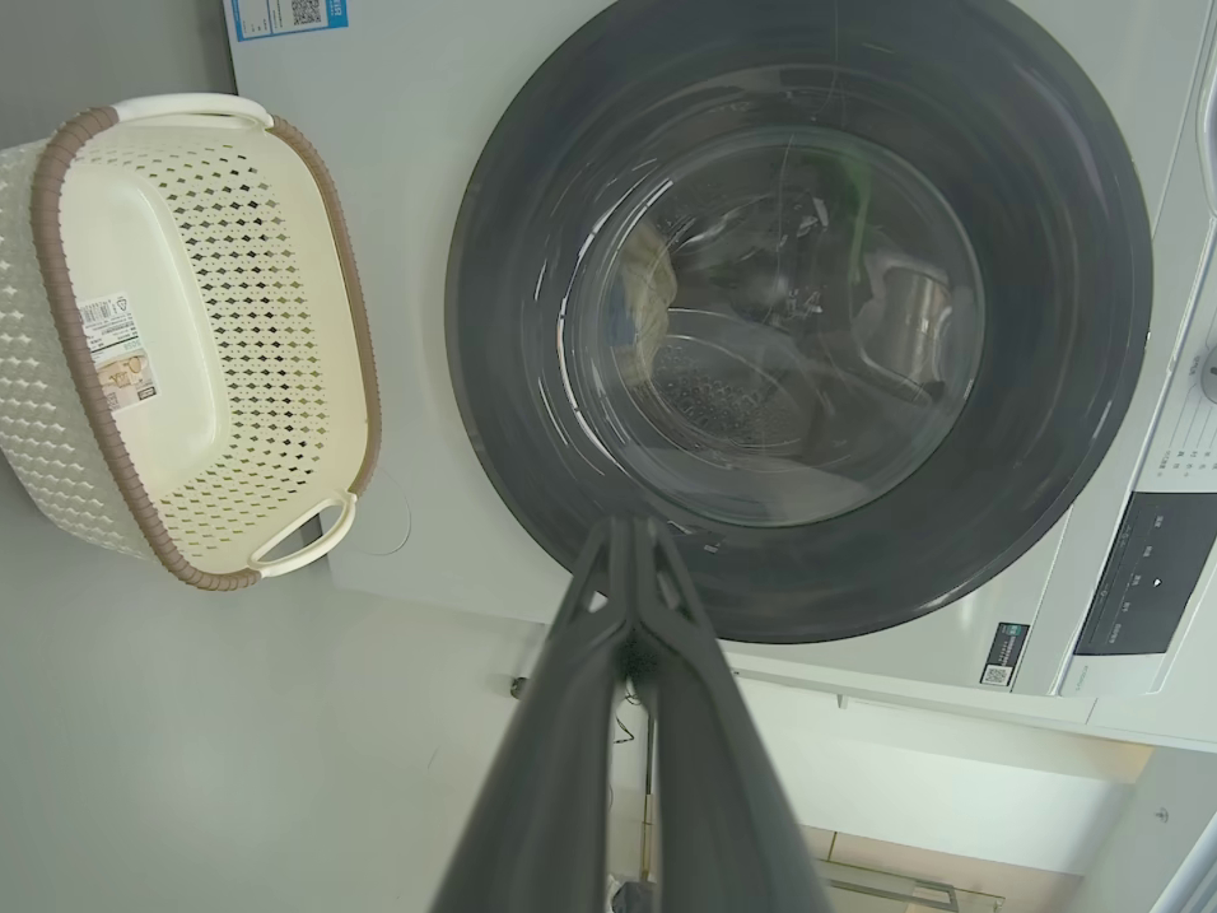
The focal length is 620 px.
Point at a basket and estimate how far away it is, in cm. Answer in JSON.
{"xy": [143, 262], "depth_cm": 44.3}
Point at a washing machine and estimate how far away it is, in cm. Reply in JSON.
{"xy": [849, 271], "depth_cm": 45.9}
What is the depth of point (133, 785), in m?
0.471
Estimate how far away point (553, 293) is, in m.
0.472
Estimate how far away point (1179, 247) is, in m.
0.400
